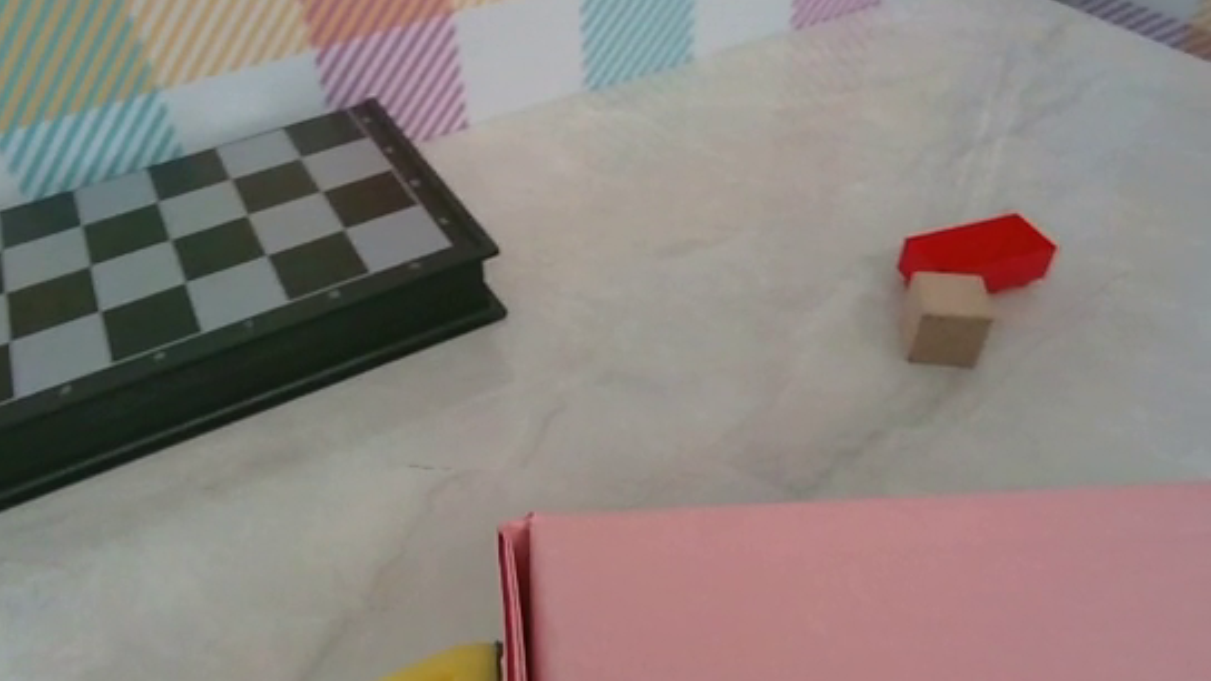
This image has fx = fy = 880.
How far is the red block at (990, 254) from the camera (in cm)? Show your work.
Real size: about 7.1 cm
Endpoints: (902, 275), (1052, 241)
Size in the image = sqrt((1052 - 902)^2 + (275 - 241)^2) = 154 px
Depth = focal length * real size / size in the image = 880 * 7.1 / 154 = 40.6 cm
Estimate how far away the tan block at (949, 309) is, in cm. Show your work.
Real size: about 4.0 cm
Endpoints: (945, 363), (952, 274)
Size in the image = sqrt((952 - 945)^2 + (363 - 274)^2) = 89 px
Depth = focal length * real size / size in the image = 880 * 4.0 / 89 = 39.6 cm
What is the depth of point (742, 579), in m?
0.078
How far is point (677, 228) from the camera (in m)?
0.483
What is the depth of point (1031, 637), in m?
0.070
